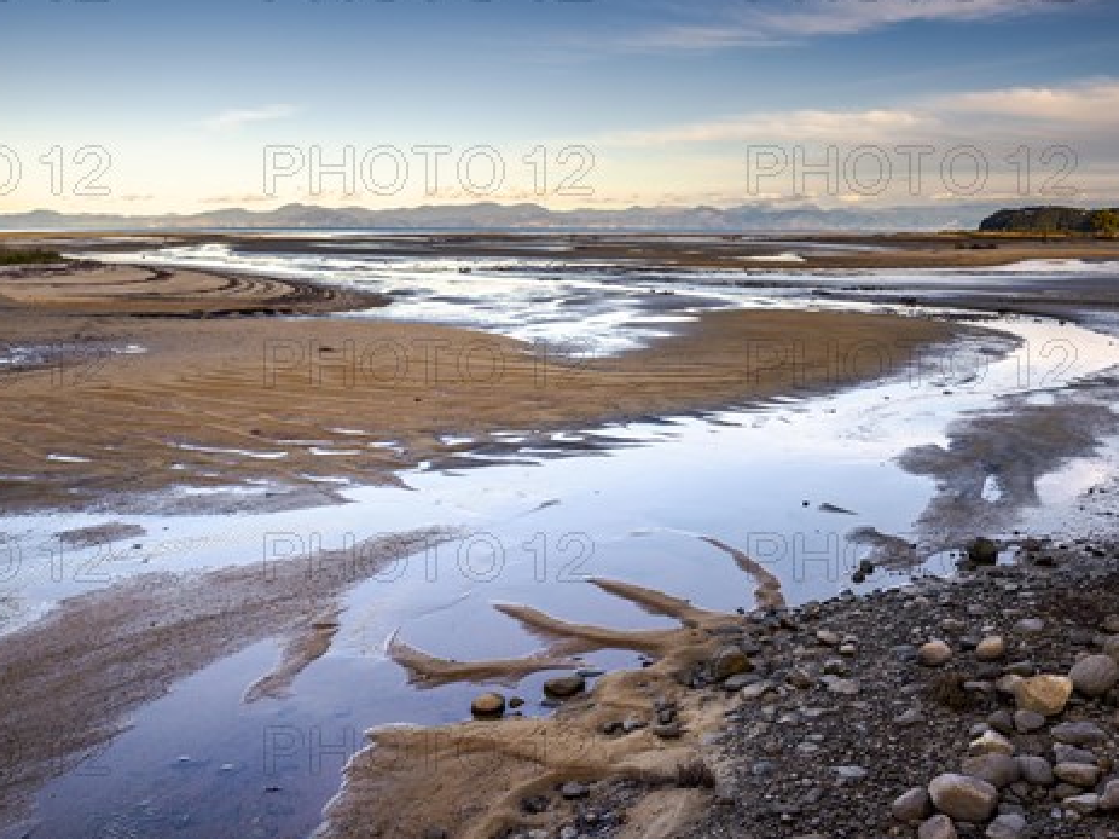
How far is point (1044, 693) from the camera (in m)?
4.65
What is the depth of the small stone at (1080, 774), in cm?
397.5
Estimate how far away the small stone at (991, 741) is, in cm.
432.4
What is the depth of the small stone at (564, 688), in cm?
581.2
